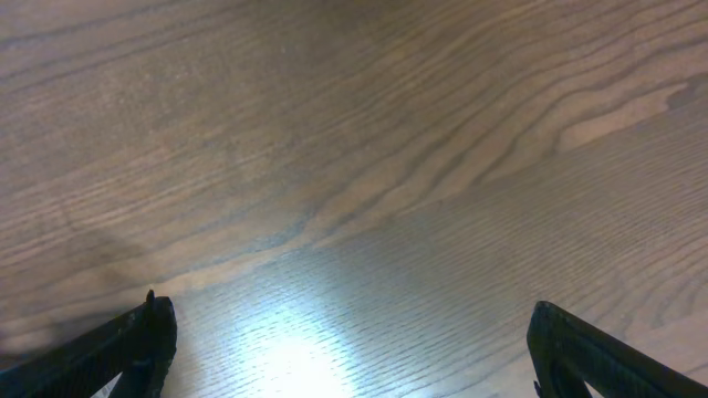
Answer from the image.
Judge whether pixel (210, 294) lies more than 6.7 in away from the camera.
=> Yes.
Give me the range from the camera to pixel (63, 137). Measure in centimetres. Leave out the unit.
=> 27.7
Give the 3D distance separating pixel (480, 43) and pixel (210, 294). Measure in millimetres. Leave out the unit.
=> 298
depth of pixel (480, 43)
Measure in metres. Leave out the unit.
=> 0.285
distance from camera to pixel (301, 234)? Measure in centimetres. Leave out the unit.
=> 29.2
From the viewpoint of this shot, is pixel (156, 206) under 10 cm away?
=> No.
